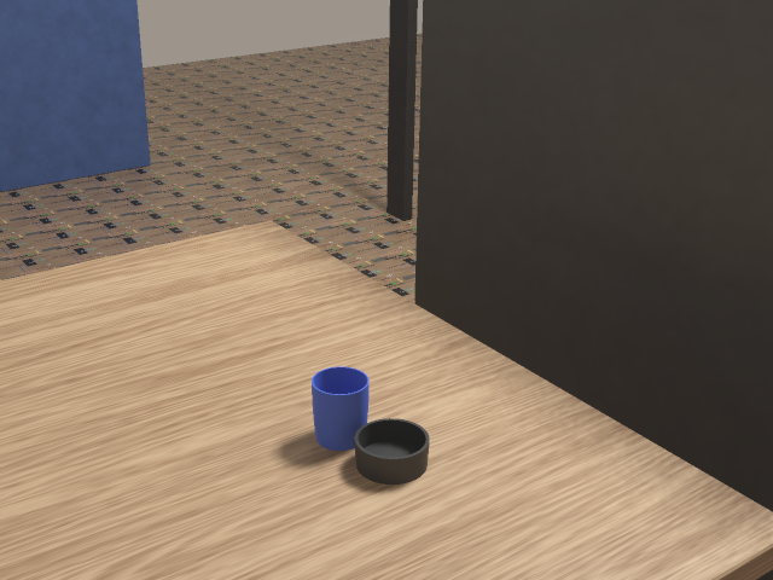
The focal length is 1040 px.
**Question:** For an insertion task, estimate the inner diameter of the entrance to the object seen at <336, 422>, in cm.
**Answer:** 5 cm

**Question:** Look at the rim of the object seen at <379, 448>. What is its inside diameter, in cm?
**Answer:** 6 cm

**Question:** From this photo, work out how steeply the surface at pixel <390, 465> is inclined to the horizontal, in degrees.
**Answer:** 89°

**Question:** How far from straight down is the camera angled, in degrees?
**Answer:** 66°

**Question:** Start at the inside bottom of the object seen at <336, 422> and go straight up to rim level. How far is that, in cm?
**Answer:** 6 cm

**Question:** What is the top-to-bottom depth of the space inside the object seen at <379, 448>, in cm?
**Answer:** 2 cm

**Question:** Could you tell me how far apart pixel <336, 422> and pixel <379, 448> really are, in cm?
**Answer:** 5 cm

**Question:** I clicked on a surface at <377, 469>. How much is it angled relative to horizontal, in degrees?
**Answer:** 87°

